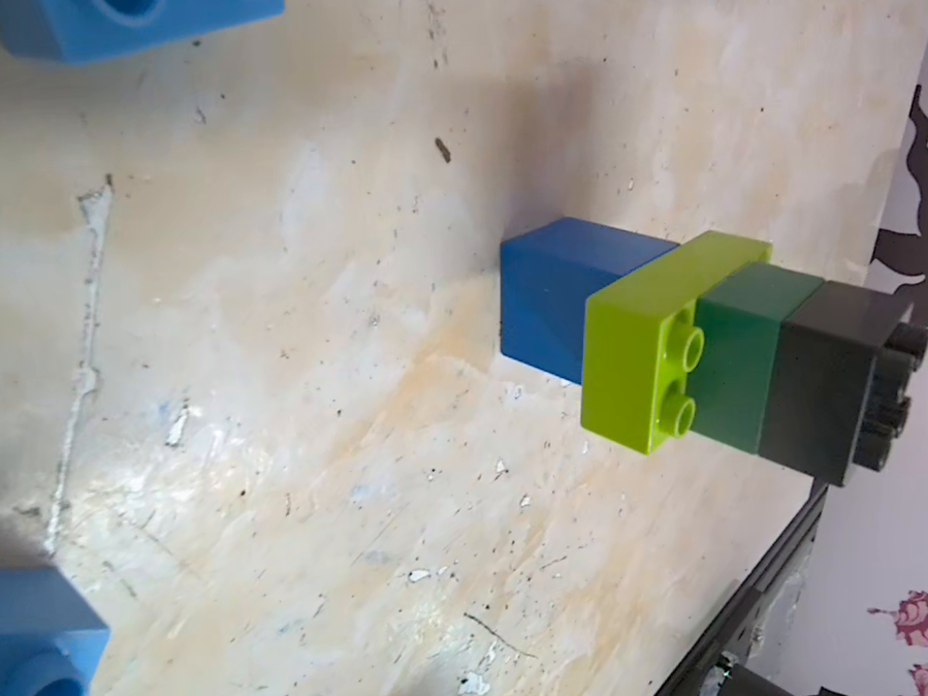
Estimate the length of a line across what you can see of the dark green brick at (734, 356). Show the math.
Physical span ≈ 4.1 cm
Edge pixels: (705, 434), (770, 265)
Apparent span = √((770 - 705)² + (434 - 265)²) = 181 px
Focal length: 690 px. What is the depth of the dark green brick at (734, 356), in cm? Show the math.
Distance from the camera = focal length · physical span / apparent span = 690 · 4.1 / 181 = 15.6 cm
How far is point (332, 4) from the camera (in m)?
0.126
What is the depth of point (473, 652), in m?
0.234
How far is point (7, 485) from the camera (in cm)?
10.5
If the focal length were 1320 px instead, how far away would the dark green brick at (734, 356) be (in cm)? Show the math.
Distance from the camera = focal length · physical span / apparent span = 1320 · 4.1 / 181 = 29.9 cm
